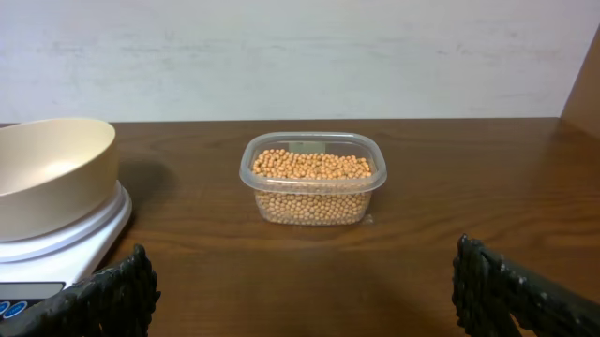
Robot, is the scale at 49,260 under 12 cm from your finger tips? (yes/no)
no
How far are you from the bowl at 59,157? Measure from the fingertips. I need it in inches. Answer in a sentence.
The gap from the gripper tips to the bowl at 59,157 is around 15.7 in.
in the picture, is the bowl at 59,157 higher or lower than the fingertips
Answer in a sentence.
In the picture, the bowl at 59,157 appears higher than the fingertips.
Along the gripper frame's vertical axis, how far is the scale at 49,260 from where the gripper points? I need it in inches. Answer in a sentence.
The up/down move of the end effector in its own frame that lines it up with the scale at 49,260 is 4.9 in down.
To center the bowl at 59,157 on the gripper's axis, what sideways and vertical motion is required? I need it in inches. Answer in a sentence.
The alignment correction needed for the bowl at 59,157 in the gripper's frame is 11.4 in left and 2.8 in down.
